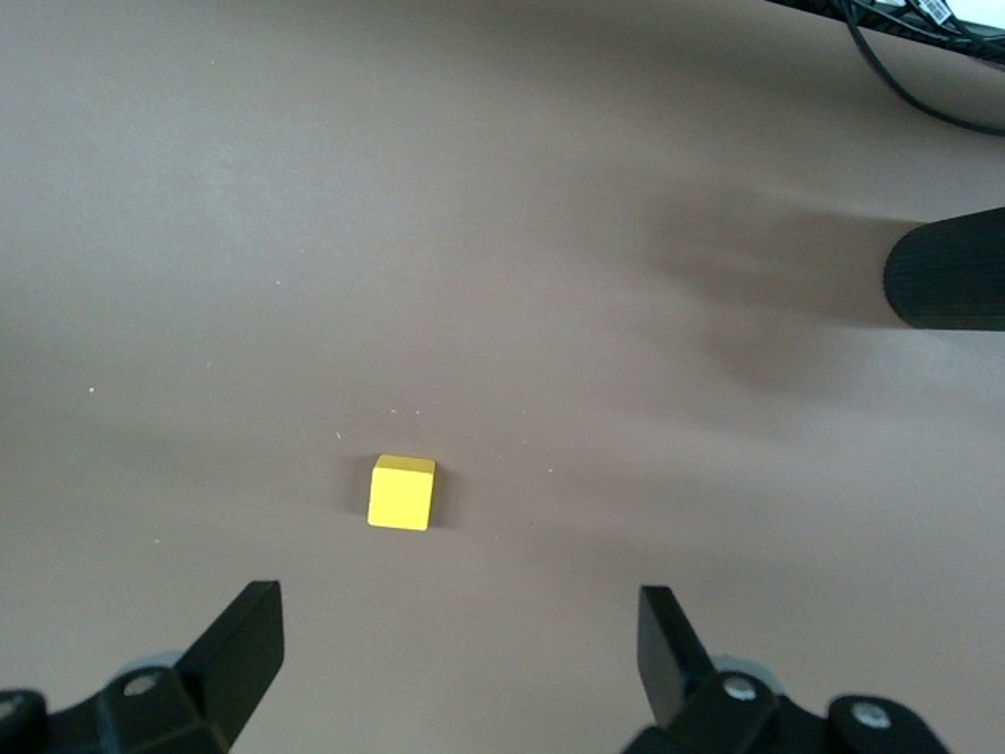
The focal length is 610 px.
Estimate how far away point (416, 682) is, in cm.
57.3
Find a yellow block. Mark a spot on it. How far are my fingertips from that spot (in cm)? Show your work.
Where the fingertips would meet: pixel (466, 600), depth ≈ 16.4 cm
Yellow block: pixel (402, 479), depth ≈ 48.9 cm
Forward = object depth − fingertip depth = 48.9 − 16.4 = 32.5 cm
Right of the fingertips ≈ -7.3 cm
Down from the fingertips ≈ 2.1 cm
Straight-line distance = √(forward² + right² + down²) = √(32.5² + (-7.3)² + 2.1²) = 33.4 cm
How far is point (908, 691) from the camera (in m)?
0.589
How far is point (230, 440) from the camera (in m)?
0.545
